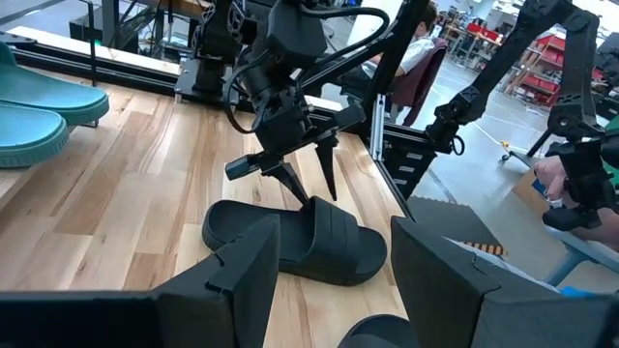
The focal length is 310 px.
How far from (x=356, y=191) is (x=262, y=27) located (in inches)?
13.37

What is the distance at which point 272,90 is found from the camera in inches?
14.72

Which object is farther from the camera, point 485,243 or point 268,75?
point 485,243

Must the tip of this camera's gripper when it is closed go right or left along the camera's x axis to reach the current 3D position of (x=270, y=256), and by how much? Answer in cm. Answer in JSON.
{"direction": "left", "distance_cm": 2.2}

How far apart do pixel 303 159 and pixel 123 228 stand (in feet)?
1.137

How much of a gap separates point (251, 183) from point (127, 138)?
214mm

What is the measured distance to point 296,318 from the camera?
348 millimetres

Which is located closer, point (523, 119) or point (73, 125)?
point (73, 125)

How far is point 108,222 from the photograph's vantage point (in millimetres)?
368

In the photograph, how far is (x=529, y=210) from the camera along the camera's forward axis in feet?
10.567

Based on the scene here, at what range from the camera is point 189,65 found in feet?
2.502

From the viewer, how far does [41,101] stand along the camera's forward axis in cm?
38.3

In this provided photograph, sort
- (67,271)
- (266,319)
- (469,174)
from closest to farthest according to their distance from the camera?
(266,319), (67,271), (469,174)

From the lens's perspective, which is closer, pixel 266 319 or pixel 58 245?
pixel 266 319

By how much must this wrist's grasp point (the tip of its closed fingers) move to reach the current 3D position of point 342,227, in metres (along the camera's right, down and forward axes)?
(0.030, 0.046, 0.291)

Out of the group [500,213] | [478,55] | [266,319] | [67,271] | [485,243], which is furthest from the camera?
[478,55]

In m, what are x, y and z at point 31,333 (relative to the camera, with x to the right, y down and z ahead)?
(-0.031, 0.017, 0.035)

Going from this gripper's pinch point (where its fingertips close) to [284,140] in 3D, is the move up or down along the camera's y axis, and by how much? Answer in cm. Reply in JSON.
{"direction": "up", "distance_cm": 6.3}

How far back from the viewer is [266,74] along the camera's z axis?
0.370 meters

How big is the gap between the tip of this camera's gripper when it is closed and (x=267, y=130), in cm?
28.0

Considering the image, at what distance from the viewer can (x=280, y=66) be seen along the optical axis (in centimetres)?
35.7

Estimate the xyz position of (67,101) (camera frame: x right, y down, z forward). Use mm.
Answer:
(-311, -95, 394)

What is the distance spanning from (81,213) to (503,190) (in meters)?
3.880

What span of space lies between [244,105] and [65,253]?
46.7cm

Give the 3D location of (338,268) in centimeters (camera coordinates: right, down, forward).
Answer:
(3.2, 11.2, 38.2)

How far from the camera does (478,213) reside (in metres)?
2.852

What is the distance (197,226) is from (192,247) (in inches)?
1.41
